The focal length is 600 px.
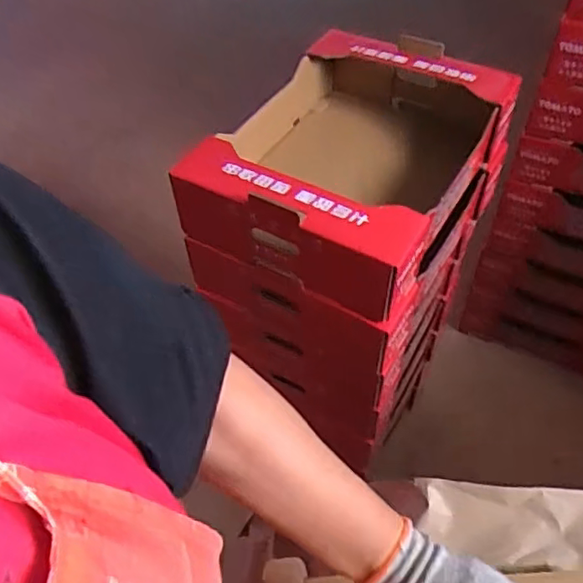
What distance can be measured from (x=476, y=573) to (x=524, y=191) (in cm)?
92.1

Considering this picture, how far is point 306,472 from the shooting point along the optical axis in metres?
0.381

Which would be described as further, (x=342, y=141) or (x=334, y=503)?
(x=342, y=141)

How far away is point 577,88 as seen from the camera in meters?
0.967

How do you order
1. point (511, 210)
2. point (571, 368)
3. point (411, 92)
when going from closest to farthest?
point (411, 92) < point (511, 210) < point (571, 368)

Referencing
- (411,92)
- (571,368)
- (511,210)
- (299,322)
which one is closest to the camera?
(299,322)

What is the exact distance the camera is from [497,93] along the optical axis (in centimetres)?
82.0

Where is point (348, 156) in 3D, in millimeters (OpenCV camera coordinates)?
(88, -211, 929)

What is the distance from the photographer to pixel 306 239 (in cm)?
65.3

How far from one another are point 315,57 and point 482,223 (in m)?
0.579

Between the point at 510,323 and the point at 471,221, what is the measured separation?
0.578m

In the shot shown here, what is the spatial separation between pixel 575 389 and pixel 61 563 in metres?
1.427

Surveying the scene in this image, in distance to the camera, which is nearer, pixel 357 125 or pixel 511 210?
pixel 357 125

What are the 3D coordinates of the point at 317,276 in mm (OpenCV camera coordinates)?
(29, -17, 686)

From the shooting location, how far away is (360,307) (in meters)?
0.680

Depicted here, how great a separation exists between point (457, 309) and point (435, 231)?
732 mm

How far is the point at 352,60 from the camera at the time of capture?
880mm

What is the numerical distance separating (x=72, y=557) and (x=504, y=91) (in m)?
0.819

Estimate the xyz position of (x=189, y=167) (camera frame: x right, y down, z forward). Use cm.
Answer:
(-11.8, -14.4, 69.1)

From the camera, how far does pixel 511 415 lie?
58.98 inches

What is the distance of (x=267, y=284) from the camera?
747 millimetres

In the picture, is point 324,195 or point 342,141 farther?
point 342,141

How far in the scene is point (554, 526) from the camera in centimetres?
53.7
